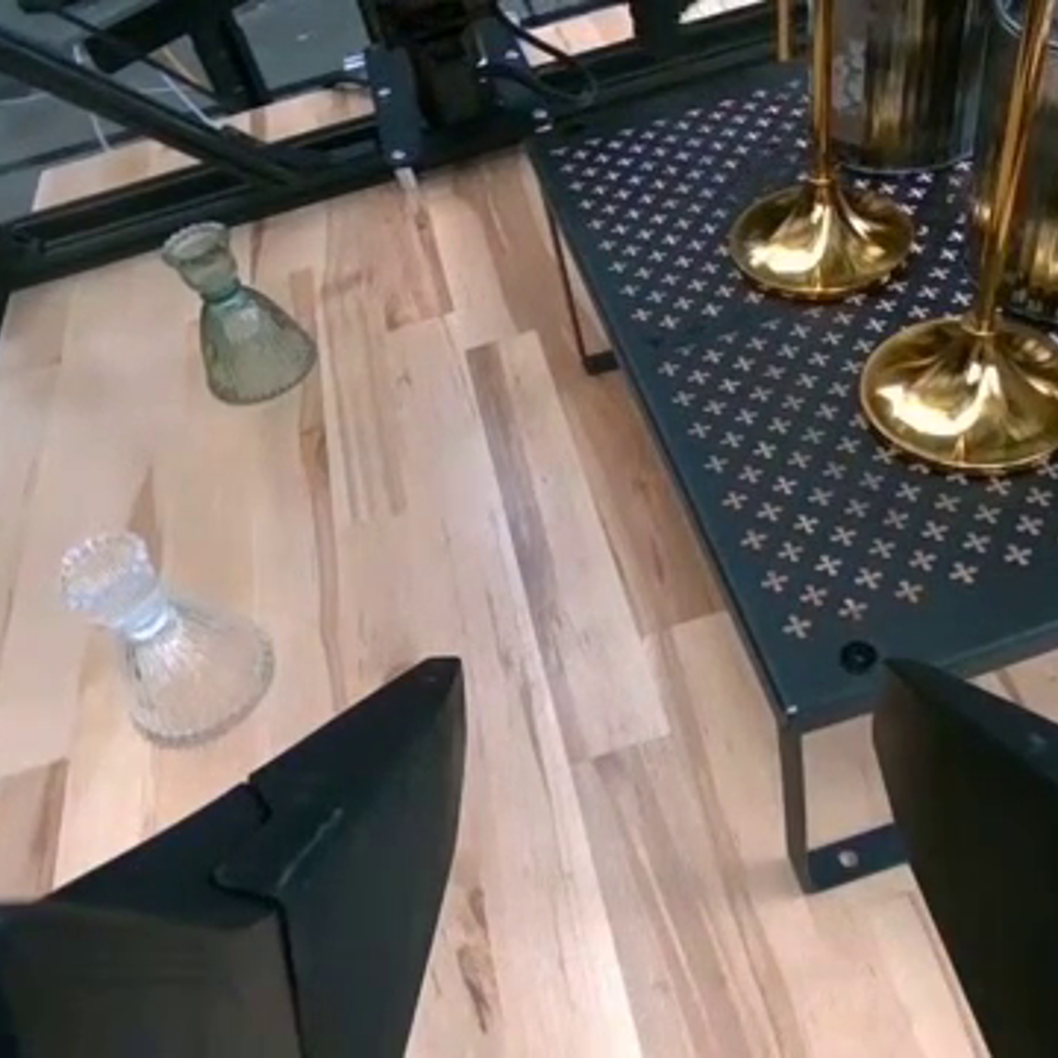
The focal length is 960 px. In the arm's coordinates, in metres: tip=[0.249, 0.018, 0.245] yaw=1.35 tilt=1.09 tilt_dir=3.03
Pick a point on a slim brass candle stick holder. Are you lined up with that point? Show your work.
Slim brass candle stick holder: at (974, 383)
Going straight down, the gripper lands: below the image
Offset right in the image ≈ 0.079 m
Offset up in the image ≈ 0.161 m
Image right, in the arm's axes = (cos(yaw), sin(yaw)) = (cos(1.35), sin(1.35)) = (0.219, 0.976)
Image up, in the arm's axes = (-sin(yaw), cos(yaw)) = (-0.976, 0.219)
Move = offset right × image right + offset up × image up = 0.079 × (0.219, 0.976) + 0.161 × (-0.976, 0.219) = (-0.140, 0.112) m
New position = tip + move = (0.249, 0.018) + (-0.140, 0.112) = (0.109, 0.130) m
Length of the move = √((-0.140)² + 0.112²) = 0.179 m
Lined up (within 0.02 m)? 0.179 ≥ 0.02, so no
